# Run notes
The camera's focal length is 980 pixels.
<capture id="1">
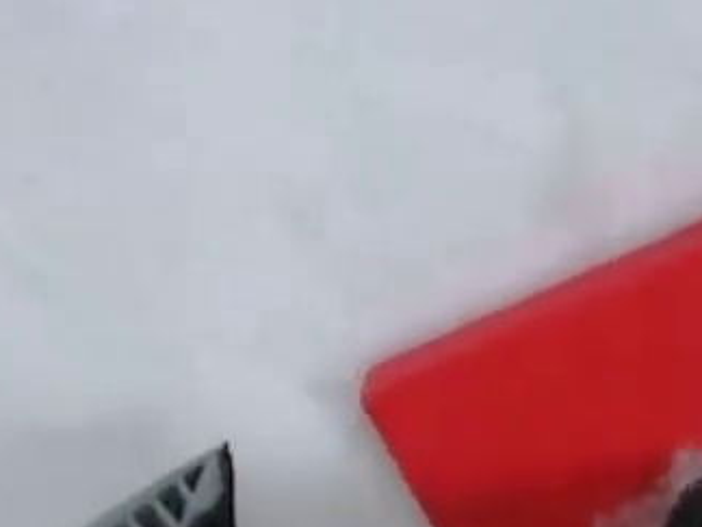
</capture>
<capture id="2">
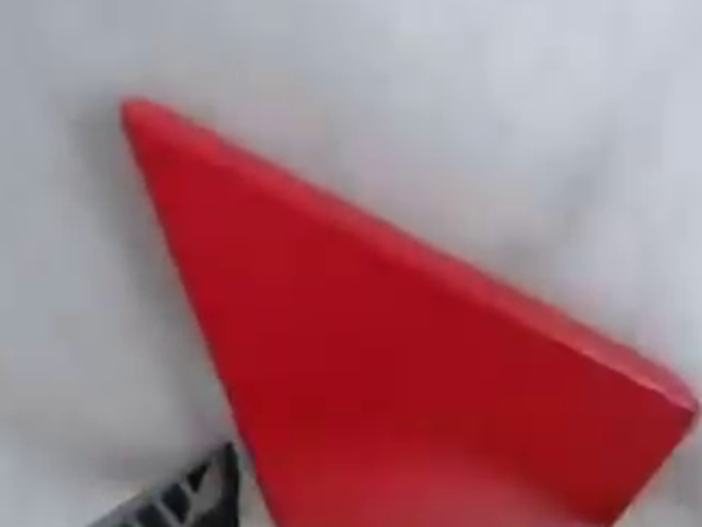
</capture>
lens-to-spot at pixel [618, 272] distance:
10.9 centimetres
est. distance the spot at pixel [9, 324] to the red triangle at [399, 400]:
4.5 centimetres
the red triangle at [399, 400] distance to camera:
11.0 centimetres
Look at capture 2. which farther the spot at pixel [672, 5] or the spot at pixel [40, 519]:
the spot at pixel [40, 519]
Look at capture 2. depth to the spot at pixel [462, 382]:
10.9 centimetres
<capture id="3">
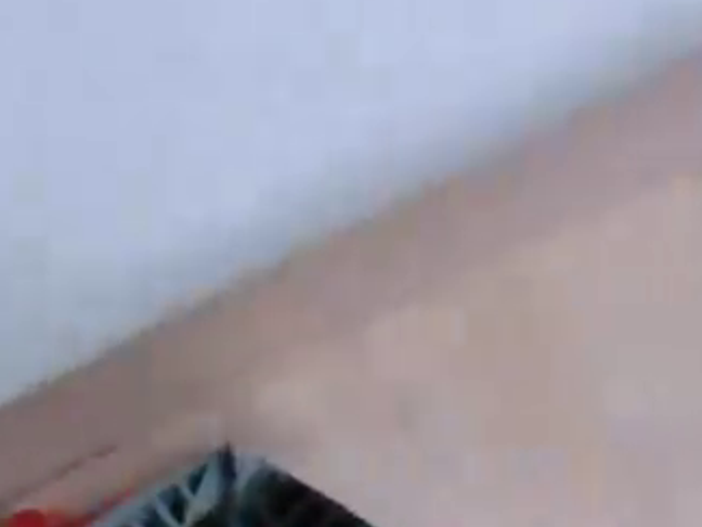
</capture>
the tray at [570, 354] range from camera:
12.5 centimetres
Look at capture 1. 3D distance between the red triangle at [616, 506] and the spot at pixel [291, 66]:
7.0 centimetres
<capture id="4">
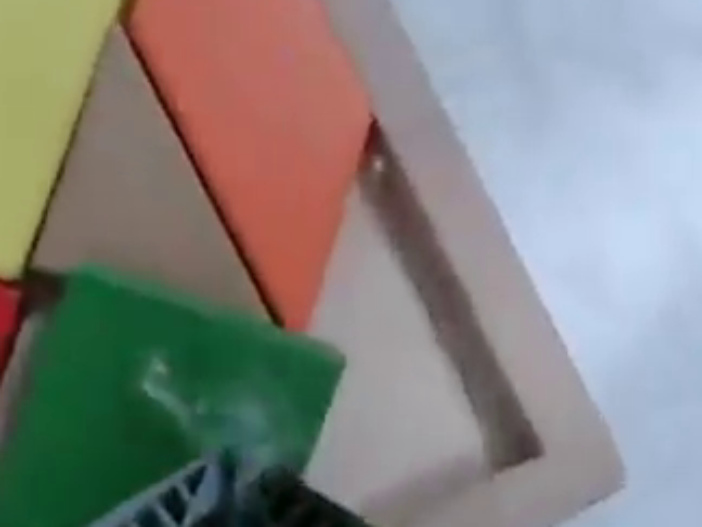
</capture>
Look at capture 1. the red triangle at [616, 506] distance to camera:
12.9 centimetres
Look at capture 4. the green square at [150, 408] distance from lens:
12.0 centimetres
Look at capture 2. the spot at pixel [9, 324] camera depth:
10.8 centimetres
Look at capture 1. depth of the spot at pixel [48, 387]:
13.3 centimetres
